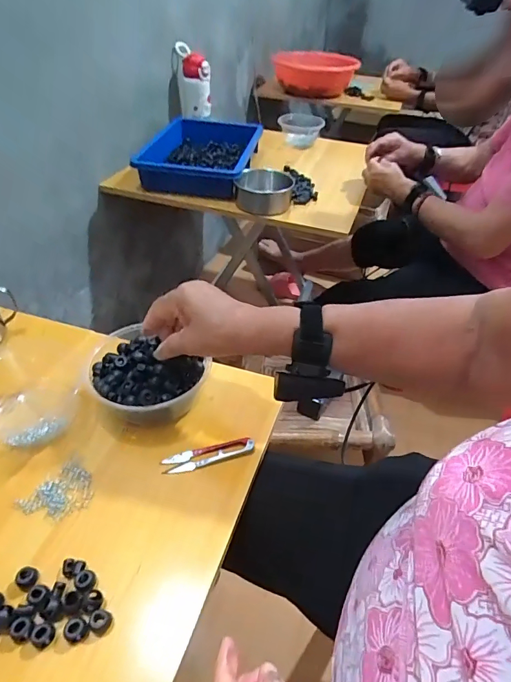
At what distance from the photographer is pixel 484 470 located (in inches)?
8.83

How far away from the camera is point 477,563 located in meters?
0.195

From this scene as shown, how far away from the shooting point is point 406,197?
38.22 inches

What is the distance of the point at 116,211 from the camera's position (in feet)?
3.974

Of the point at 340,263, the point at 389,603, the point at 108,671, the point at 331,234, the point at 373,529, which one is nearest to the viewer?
the point at 389,603

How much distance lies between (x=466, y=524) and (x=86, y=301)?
3.360 feet

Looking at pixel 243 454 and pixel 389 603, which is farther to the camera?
pixel 243 454

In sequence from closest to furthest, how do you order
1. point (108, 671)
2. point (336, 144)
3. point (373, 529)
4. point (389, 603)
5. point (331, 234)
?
point (389, 603)
point (108, 671)
point (373, 529)
point (331, 234)
point (336, 144)

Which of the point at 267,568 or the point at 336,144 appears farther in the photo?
the point at 336,144

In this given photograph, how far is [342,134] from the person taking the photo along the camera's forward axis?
2.227 m

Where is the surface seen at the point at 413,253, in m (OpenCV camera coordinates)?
(0.439, -0.236, 1.165)

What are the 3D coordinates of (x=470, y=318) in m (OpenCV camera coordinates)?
(0.183, -0.018, 0.351)

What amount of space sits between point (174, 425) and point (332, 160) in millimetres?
1143

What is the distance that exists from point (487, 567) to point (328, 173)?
1368 mm

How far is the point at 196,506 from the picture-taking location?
1.400 feet

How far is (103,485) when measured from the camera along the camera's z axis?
0.424 meters

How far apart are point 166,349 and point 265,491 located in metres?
0.188

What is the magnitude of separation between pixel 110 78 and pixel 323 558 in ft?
4.486

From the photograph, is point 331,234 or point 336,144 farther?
point 336,144

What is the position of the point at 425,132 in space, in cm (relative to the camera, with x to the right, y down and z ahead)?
(66.5, -80.3, 168.6)

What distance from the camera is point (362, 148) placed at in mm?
1336

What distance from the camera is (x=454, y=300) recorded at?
0.372m

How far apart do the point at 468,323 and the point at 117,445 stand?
0.377m
